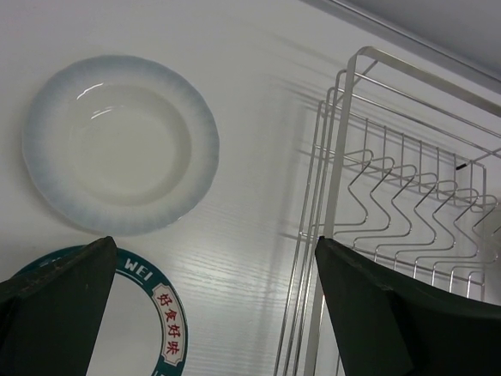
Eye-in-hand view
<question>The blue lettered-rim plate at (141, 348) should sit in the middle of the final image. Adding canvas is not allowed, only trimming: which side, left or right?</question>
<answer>Right.</answer>
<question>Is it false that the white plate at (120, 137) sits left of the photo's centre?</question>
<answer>No.</answer>
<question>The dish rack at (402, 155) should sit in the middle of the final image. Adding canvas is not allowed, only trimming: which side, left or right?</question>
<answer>Left.</answer>
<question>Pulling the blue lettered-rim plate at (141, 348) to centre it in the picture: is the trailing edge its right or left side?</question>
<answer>Left.</answer>
